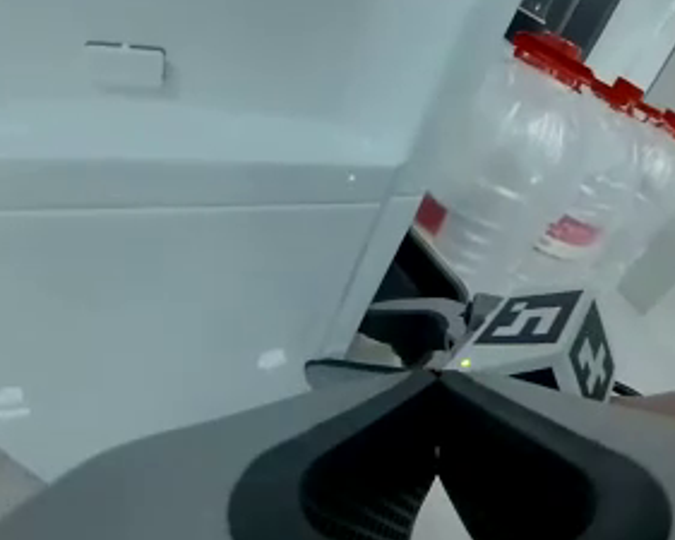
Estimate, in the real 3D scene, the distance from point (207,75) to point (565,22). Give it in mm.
1322
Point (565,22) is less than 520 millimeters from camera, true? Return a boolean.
false
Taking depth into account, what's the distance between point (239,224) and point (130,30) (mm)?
87
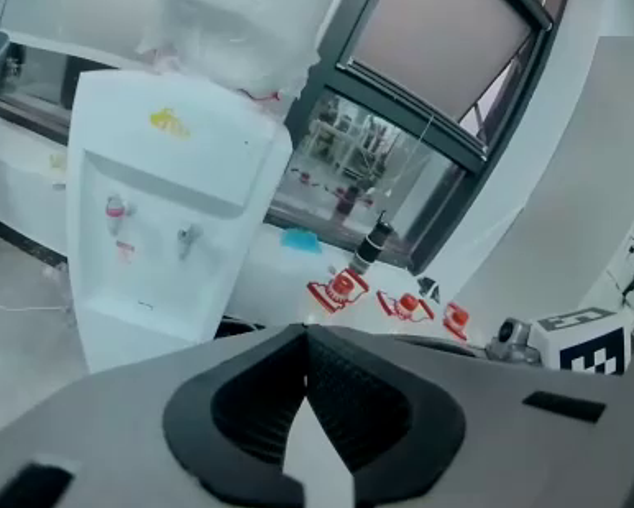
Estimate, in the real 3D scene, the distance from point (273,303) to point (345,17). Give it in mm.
1065
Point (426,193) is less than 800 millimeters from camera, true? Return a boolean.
false
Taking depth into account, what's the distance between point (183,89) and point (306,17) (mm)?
215
